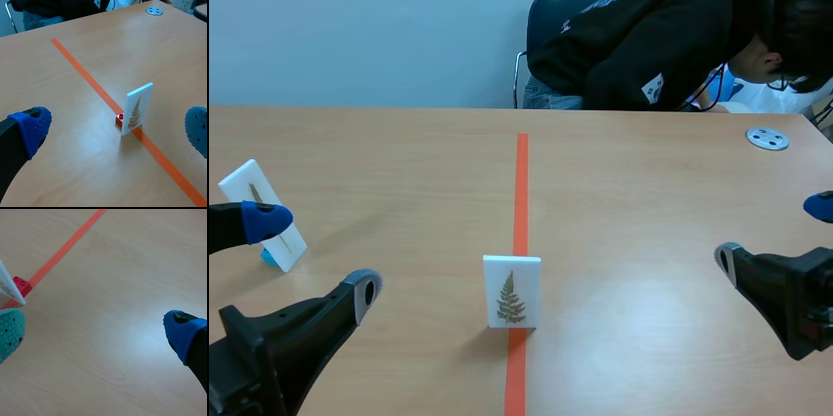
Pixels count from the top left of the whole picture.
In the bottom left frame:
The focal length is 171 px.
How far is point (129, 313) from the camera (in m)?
0.33
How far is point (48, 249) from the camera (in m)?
0.38
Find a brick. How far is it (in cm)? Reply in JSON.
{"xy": [21, 286], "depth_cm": 31.4}
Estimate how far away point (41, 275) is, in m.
0.35
